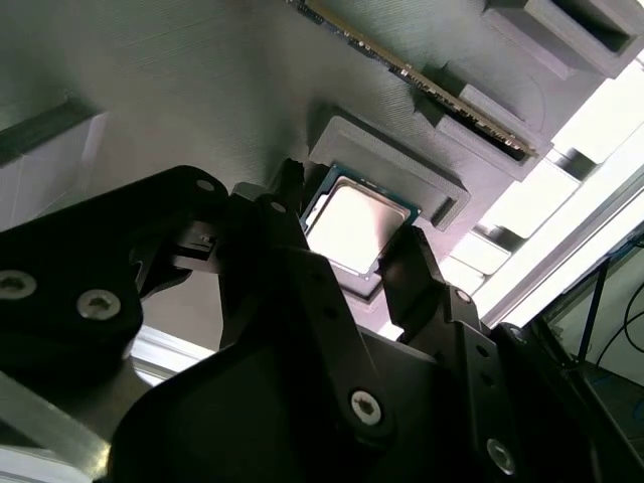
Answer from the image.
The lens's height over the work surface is 14 cm.
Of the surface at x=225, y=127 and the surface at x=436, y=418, the surface at x=436, y=418 is higher.
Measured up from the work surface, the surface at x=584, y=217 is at 0 cm.
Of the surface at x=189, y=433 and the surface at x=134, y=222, the surface at x=189, y=433 is higher.
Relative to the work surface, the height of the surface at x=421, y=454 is 11 cm.
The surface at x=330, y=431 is 11 cm above the work surface.
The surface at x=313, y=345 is 9 cm above the work surface.
